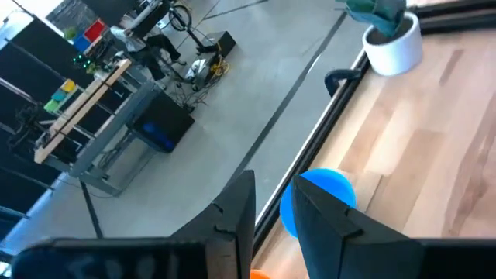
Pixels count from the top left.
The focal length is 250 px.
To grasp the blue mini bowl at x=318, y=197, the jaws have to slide right.
